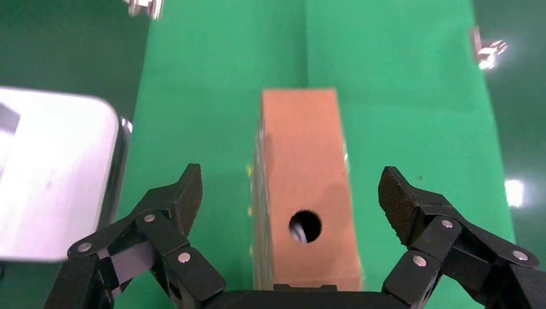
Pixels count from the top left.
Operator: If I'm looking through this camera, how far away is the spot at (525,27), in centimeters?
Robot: That's 52.4 cm.
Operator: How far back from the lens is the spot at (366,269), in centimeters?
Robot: Estimated at 40.9 cm.
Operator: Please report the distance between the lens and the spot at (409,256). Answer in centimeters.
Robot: Depth: 8.4 cm.
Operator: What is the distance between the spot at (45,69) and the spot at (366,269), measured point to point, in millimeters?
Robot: approx 623 mm
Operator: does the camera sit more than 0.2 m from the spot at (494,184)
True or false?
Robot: true
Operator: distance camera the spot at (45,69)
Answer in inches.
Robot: Approximately 19.0 in.
